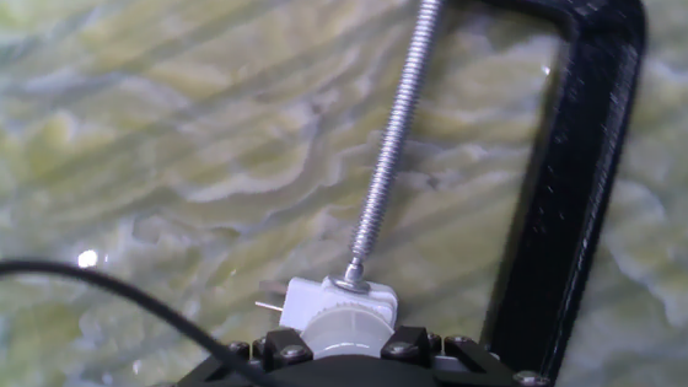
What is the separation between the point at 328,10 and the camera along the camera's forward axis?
320mm

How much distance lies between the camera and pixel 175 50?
327 millimetres

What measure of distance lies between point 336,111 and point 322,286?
101mm

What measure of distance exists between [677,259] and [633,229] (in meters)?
0.030

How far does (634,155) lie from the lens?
1.017ft

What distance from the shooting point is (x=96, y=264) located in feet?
1.100

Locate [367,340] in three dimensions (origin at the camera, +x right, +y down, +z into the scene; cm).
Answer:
(1.0, 5.9, 22.4)

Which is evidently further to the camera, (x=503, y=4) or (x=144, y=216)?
(x=144, y=216)

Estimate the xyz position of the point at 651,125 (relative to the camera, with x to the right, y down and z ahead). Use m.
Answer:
(0.173, -0.038, 0.309)

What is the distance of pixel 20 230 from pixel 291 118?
0.575 ft

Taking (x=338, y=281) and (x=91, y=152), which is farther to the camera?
(x=91, y=152)

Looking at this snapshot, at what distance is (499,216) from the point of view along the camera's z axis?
0.317 meters

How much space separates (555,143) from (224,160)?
18.8 centimetres

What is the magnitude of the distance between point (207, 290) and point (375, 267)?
0.100 m

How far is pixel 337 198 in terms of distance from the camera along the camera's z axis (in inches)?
12.74

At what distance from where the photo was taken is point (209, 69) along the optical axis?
326 millimetres

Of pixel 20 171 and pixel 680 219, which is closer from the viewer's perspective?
pixel 680 219

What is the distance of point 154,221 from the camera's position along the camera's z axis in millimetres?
331

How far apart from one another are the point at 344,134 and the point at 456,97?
0.068m

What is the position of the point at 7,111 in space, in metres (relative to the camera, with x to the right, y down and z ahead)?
(-0.200, -0.049, 0.336)

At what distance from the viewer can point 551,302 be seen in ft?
0.997
